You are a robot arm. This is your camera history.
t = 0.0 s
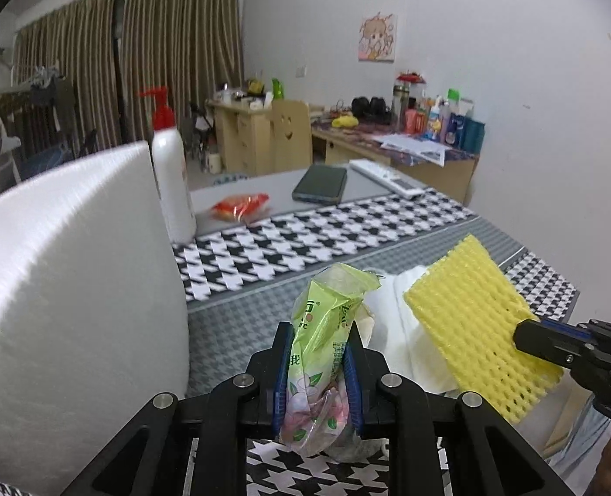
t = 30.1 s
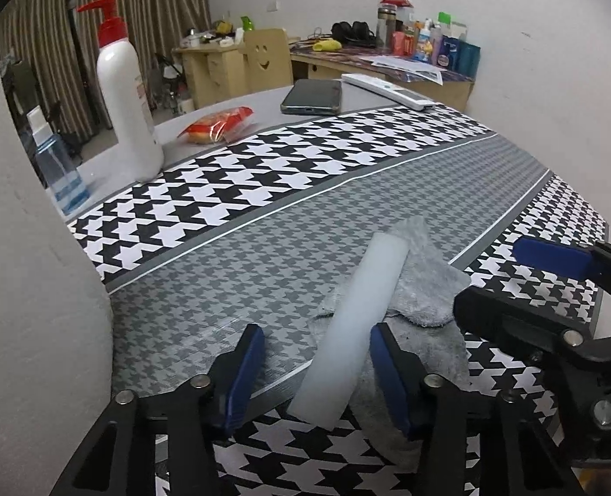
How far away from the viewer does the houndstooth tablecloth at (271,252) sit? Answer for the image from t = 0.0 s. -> approximately 31.8 cm
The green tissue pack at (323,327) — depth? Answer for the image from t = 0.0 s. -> approximately 9.5 cm
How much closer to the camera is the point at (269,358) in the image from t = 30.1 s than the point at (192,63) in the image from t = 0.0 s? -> 255.5 cm
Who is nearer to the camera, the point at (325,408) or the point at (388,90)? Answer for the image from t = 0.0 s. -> the point at (325,408)
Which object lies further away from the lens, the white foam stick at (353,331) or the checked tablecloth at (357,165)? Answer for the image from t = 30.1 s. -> the checked tablecloth
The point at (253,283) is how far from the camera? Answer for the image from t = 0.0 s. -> approximately 27.4 cm
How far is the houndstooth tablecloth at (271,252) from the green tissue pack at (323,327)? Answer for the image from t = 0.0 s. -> approximately 23.0 cm
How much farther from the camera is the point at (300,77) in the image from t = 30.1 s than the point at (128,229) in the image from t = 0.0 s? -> 78.9 cm
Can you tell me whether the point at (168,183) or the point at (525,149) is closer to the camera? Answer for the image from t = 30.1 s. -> the point at (168,183)
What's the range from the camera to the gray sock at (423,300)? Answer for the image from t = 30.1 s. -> approximately 12.7 cm
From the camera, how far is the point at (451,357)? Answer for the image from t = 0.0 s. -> approximately 11.4 cm
